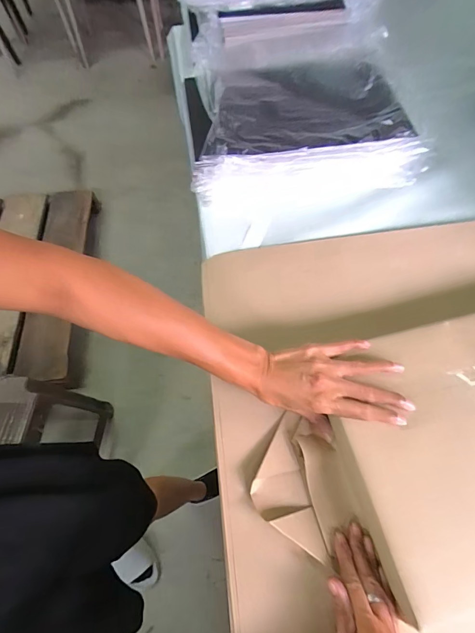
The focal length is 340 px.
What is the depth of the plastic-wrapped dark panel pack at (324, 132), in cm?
59.8
